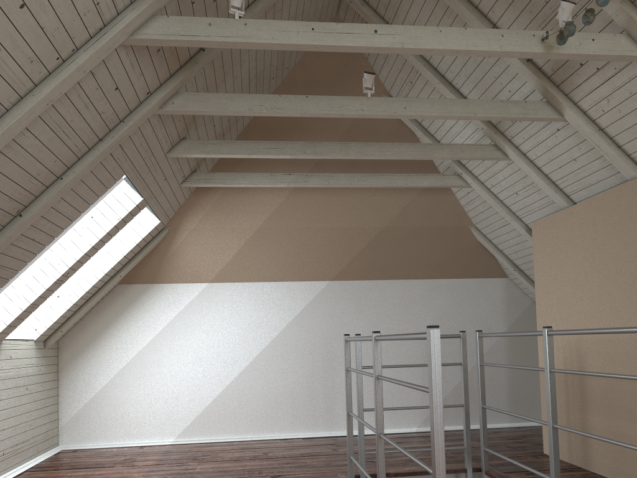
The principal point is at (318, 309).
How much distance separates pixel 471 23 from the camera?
2706 mm

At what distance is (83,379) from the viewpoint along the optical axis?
4347 millimetres

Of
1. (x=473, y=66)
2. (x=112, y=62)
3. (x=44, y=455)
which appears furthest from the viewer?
(x=44, y=455)

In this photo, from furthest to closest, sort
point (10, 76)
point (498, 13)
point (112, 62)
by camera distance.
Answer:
point (498, 13)
point (112, 62)
point (10, 76)

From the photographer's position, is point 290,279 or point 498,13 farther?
point 290,279

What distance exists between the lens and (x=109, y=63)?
2029mm

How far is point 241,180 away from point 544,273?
2.12m

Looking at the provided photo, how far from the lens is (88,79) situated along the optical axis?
2010 mm

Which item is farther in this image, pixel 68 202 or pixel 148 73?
pixel 68 202

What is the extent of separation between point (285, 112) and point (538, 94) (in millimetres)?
1323

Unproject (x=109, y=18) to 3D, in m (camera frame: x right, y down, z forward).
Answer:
(-0.70, -0.98, 1.84)

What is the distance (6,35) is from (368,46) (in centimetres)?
119

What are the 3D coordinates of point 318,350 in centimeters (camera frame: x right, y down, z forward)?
(0, 33, 458)

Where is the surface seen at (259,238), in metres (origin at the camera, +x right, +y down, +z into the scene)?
(-0.47, -0.57, 4.34)

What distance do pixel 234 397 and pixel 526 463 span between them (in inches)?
89.4

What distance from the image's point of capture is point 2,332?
3262 mm

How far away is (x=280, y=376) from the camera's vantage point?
14.9 ft

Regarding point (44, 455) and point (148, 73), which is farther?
point (44, 455)

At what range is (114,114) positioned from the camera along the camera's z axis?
2.34 meters

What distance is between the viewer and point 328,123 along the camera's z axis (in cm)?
391

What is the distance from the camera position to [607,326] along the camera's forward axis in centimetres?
295

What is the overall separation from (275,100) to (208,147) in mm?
699

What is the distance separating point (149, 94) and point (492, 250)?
3.06 metres
